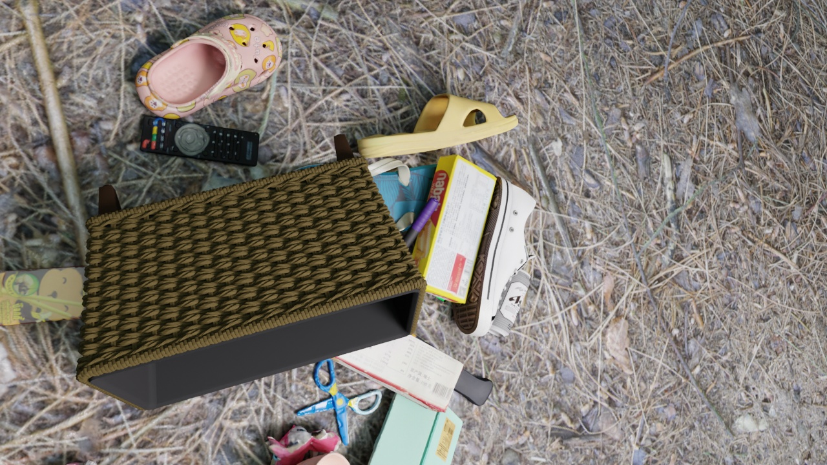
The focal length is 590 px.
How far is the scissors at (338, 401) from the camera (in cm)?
82.2
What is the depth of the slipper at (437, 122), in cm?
87.2
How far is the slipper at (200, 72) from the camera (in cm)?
73.7
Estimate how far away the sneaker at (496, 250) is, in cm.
91.1
